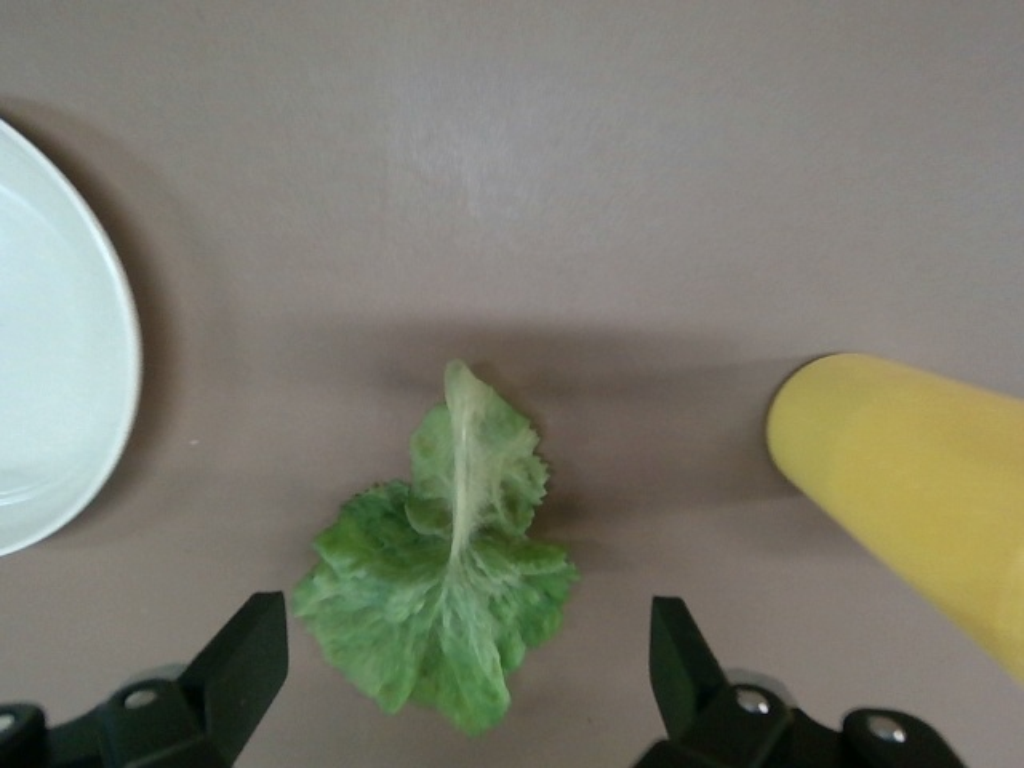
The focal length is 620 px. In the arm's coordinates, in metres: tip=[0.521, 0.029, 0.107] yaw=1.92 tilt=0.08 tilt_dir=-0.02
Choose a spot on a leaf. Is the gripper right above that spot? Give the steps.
Leaf: pixel (428, 596)
Spot straight below the gripper: (494, 483)
Gap right in the image ≈ -0.030 m
Gap up in the image ≈ -0.051 m
Image right, in the arm's axes = (cos(yaw), sin(yaw)) = (cos(1.92), sin(1.92)) = (-0.342, 0.940)
Image up, in the arm's axes = (-sin(yaw), cos(yaw)) = (-0.940, -0.342)
Move = gap right · image right + gap up · image up = -0.030 · (-0.342, 0.940) + (-0.051) · (-0.940, -0.342) = (0.058, -0.011) m
New position = tip + move = (0.521, 0.029) + (0.058, -0.011) = (0.579, 0.018) m
Length of the move = √(0.058² + (-0.011)²) = 0.059 m
Lined up (within 0.02 m)? 0.059 ≥ 0.02, so no
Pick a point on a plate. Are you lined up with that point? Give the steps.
Plate: pixel (69, 324)
Spot straight below the gripper: (494, 483)
Gap right in the image ≈ -0.179 m
Gap up in the image ≈ 0.069 m
Image right, in the arm's axes = (cos(yaw), sin(yaw)) = (cos(1.92), sin(1.92)) = (-0.342, 0.940)
Image up, in the arm's axes = (-sin(yaw), cos(yaw)) = (-0.940, -0.342)
Move = gap right · image right + gap up · image up = -0.179 · (-0.342, 0.940) + 0.069 · (-0.940, -0.342) = (-0.004, -0.192) m
New position = tip + move = (0.521, 0.029) + (-0.004, -0.192) = (0.517, -0.163) m
Length of the move = √((-0.004)² + (-0.192)²) = 0.192 m
Lined up (within 0.02 m)? 0.192 ≥ 0.02, so no
